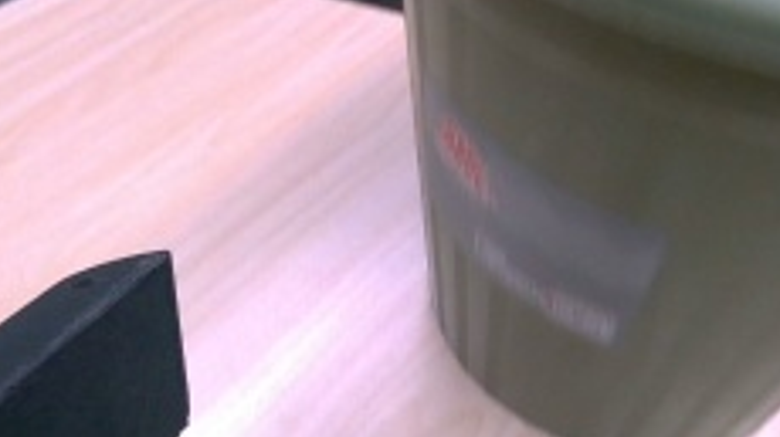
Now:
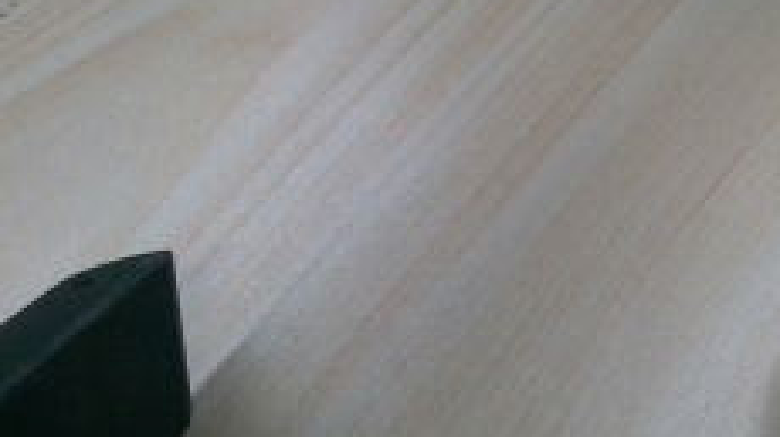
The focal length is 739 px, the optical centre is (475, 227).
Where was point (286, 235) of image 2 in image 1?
out of view
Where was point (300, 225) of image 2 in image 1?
out of view
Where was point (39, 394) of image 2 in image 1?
on the gripper
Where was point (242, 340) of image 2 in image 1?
out of view
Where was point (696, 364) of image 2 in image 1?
out of view
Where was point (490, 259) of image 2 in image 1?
out of view
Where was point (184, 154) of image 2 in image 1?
out of view
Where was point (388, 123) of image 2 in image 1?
out of view
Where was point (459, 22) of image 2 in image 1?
out of view
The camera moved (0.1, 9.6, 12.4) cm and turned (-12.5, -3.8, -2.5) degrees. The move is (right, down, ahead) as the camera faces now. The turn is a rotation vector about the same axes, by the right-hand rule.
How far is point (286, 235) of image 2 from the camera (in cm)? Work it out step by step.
Match in image 1: out of view, so can't triangulate
Depth ≈ 11.1 cm
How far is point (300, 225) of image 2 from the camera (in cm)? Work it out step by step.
Match in image 1: out of view, so can't triangulate
Depth ≈ 11.2 cm
